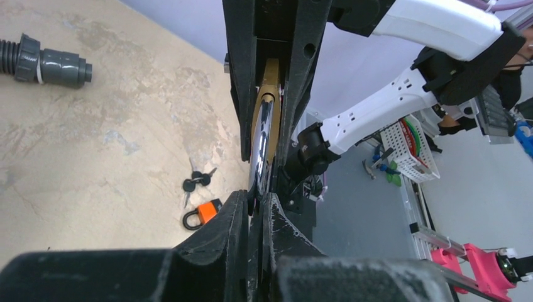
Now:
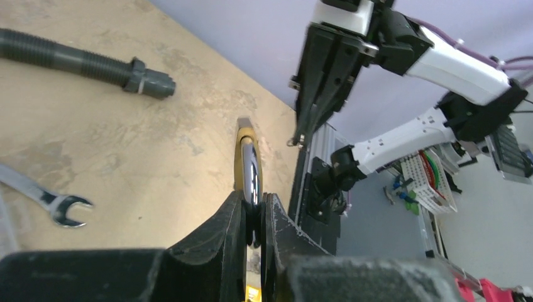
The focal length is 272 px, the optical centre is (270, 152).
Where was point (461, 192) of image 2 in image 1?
[442, 151]
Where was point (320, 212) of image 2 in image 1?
[291, 202]
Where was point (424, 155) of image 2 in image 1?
[404, 121]
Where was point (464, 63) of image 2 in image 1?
[450, 7]
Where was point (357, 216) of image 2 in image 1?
[334, 198]
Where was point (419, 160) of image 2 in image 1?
[399, 127]
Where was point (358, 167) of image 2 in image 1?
[329, 148]
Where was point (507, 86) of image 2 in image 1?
[499, 33]
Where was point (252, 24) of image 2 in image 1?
out of view
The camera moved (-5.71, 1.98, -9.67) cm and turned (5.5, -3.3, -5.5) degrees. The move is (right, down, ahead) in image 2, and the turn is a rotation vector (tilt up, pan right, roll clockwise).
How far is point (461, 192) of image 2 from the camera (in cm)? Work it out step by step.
Match in image 1: (442, 151)
Lens distortion: small
With the camera's turn undone = (442, 151) rotated by (-5.5, 3.3, 5.5) degrees = (464, 196)
Shift in y = 196 − 192 = 4 px, too small to triangulate
Estimated depth ≈ 268.8 cm
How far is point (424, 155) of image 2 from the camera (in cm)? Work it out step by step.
Match in image 1: (404, 121)
Lens distortion: small
With the camera's turn undone = (404, 121) rotated by (-5.5, 3.3, 5.5) degrees = (425, 161)
Shift in y = 161 − 155 = 6 px, too small to triangulate
Estimated depth ≈ 114.7 cm
